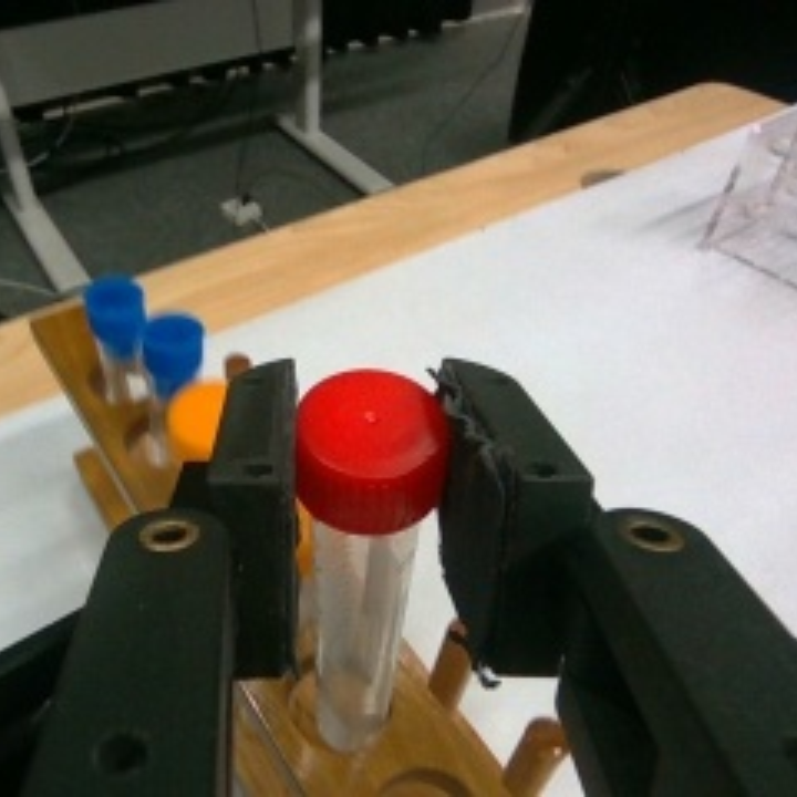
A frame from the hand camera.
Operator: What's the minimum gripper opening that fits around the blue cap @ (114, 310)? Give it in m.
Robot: The blue cap @ (114, 310): about 0.016 metres.
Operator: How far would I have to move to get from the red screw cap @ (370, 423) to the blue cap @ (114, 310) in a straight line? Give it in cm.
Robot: Best guess: 12.3 centimetres.
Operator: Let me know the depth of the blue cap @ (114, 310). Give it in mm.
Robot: I'd say 198 millimetres.
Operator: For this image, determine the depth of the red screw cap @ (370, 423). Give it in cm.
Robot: Depth: 9.3 centimetres.
